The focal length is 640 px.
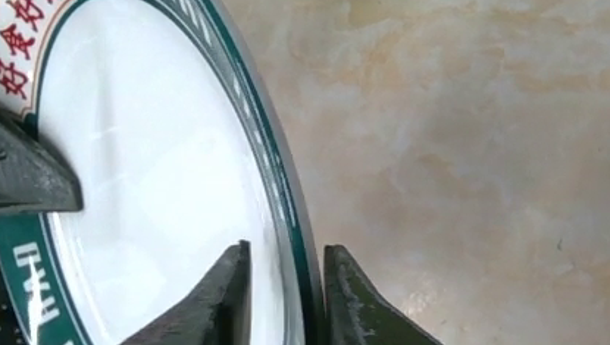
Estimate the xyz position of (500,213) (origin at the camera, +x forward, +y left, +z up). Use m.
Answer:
(0.336, -0.103, -0.022)

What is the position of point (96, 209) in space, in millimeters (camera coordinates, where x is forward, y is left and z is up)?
(231, 76, -13)

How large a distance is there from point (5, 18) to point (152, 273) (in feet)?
0.341

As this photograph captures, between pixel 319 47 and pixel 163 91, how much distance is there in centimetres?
27.7

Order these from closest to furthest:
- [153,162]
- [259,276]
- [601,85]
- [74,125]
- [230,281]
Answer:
[230,281] < [259,276] < [153,162] < [74,125] < [601,85]

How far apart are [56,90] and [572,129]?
0.242 meters

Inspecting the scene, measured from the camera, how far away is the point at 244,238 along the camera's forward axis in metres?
0.170

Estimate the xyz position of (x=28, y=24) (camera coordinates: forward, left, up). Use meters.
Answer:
(0.219, 0.096, 0.052)

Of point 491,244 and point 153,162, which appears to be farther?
point 491,244

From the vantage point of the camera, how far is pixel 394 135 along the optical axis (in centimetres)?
39.2

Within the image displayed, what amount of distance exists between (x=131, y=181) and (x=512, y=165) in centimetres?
21.0

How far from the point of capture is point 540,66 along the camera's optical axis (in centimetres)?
33.8

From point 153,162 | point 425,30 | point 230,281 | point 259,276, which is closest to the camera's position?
point 230,281

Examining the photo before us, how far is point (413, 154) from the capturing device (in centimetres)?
37.9

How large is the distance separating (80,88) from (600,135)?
241 mm

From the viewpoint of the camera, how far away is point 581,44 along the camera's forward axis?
12.79 inches

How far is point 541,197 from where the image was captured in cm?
32.3

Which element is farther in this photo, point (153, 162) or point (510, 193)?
point (510, 193)

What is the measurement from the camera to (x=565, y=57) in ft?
1.079

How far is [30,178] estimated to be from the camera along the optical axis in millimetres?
238

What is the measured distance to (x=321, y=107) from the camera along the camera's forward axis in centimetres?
43.6

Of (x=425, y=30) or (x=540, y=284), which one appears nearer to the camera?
(x=540, y=284)

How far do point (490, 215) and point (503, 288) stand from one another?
0.039 meters
